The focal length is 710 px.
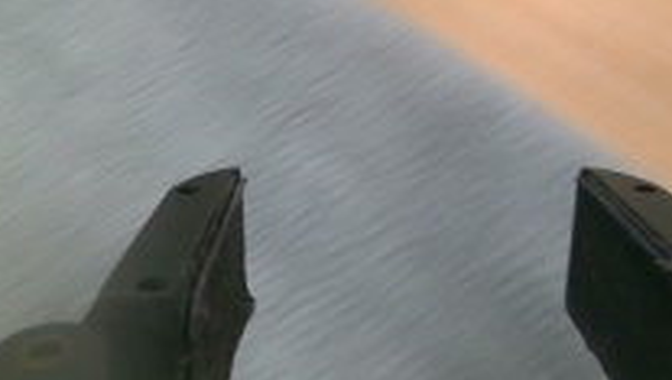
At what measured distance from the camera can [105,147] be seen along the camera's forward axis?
0.211 meters

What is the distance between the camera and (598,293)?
9.4 centimetres

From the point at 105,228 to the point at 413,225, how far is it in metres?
0.084

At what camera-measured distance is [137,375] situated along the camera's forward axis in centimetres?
7.3

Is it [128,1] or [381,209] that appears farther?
[128,1]

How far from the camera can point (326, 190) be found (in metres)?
0.188

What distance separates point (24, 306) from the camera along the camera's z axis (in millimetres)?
185

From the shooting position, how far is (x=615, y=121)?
18.5 cm

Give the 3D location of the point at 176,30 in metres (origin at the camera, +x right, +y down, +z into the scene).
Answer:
(-0.053, -0.053, 0.233)

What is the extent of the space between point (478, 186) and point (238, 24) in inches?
3.92

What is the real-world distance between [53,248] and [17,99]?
6.3cm

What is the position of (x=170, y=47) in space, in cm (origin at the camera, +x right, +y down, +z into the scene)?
(-5.4, -4.7, 23.0)

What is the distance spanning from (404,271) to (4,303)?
0.345ft

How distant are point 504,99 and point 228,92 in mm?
82

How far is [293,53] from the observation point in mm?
218

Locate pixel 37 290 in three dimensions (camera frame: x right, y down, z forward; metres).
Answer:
(-0.079, 0.026, 0.187)

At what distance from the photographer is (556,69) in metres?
0.198

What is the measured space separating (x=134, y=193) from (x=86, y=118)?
0.037 m

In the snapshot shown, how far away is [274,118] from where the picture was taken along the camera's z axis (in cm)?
20.5

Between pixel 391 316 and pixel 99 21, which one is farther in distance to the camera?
pixel 99 21
